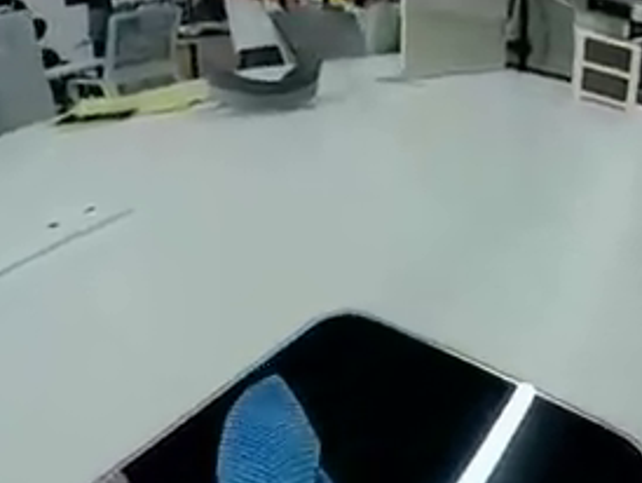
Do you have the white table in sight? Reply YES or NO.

YES.

